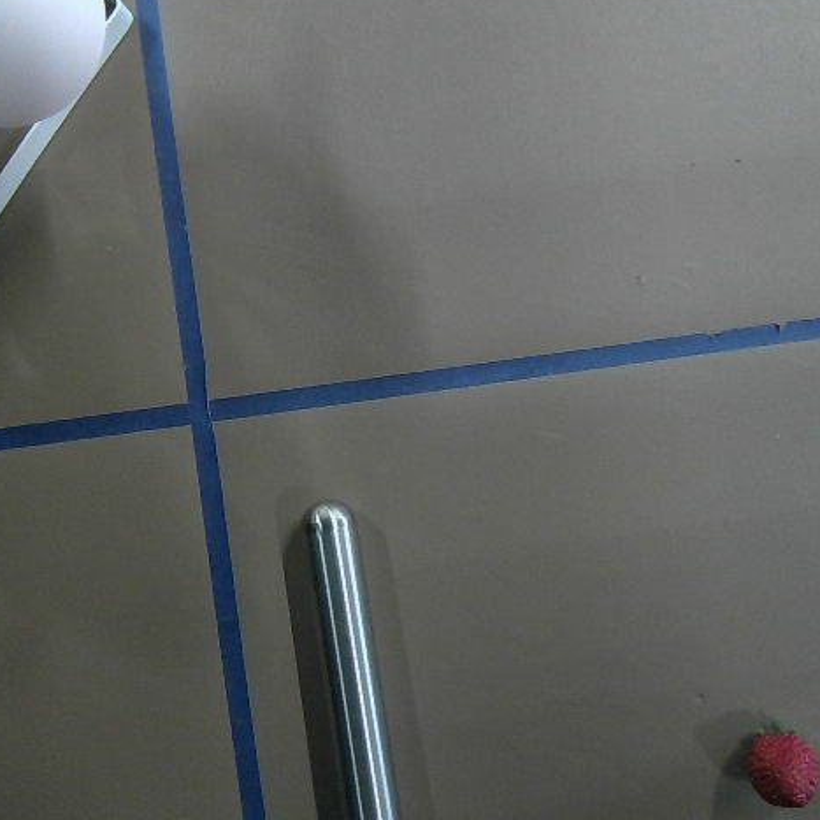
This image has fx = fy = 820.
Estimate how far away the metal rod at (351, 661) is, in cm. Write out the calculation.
True size: about 1.8 cm
Endpoints: (329, 665), (373, 659)
Size in pixels = sqrt((373 - 329)^2 + (665 - 659)^2) = 44 px
Distance from the camera = focal length * true size / size in pixels = 820 * 1.8 / 44 = 33.5 cm
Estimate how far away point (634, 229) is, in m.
0.373
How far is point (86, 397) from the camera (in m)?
0.365
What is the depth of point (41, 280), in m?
0.366
